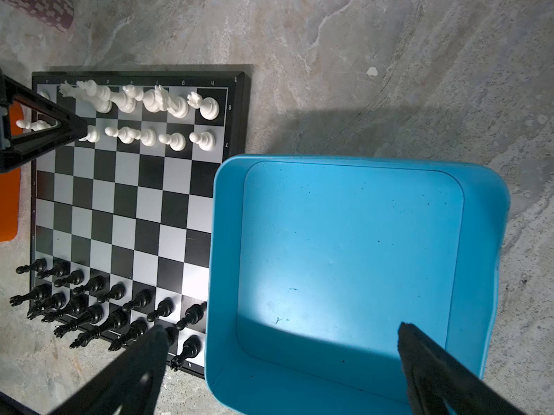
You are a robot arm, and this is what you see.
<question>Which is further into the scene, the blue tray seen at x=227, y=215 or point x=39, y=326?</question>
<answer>point x=39, y=326</answer>
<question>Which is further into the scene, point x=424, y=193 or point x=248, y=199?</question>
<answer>point x=248, y=199</answer>
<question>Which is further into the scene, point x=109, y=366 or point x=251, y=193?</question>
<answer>point x=251, y=193</answer>
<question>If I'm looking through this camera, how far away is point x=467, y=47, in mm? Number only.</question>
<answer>170</answer>
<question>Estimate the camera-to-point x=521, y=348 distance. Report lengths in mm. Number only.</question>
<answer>173</answer>
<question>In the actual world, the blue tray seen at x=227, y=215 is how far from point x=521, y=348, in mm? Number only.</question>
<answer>246</answer>
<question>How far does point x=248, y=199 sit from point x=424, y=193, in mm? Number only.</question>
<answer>150</answer>
